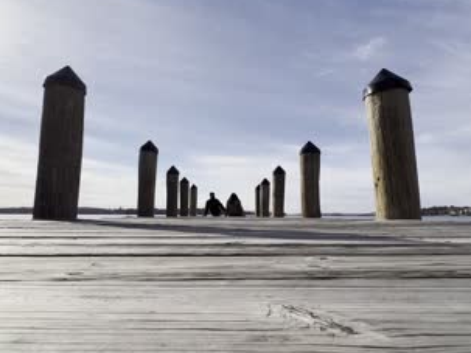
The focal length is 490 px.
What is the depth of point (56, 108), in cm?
297.9
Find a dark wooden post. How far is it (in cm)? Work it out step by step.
Position in the image: (59, 146)
Edges: (55, 220), (66, 67)
Size in pixels = sqrt((66 - 55)^2 + (220 - 67)^2) = 153 px
Actual size ≈ 93.0 cm
Distance from the camera = focal length * actual size / size in pixels = 490 * 93.0 / 153 = 297.8 cm
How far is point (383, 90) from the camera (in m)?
2.926
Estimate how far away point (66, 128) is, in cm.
298.3
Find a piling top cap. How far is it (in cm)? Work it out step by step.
Position in the image: (386, 83)
Edges: (362, 90), (406, 80)
Size in pixels = sqrt((406 - 362)^2 + (90 - 80)^2) = 45 px
Actual size ≈ 27.0 cm
Distance from the camera = focal length * actual size / size in pixels = 490 * 27.0 / 45 = 294.0 cm
